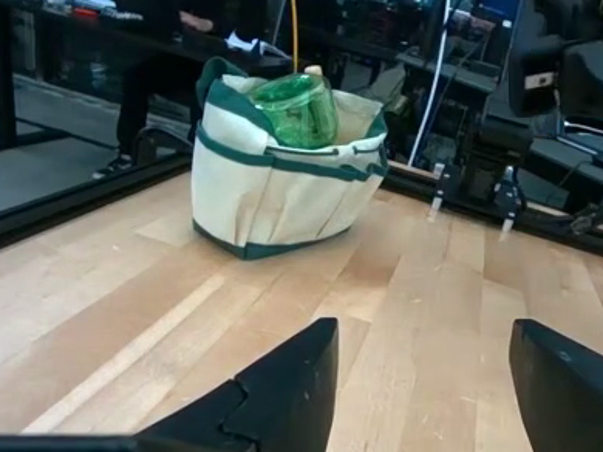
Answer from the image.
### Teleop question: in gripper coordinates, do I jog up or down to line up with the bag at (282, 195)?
down

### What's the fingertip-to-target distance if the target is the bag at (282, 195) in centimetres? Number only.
35.8

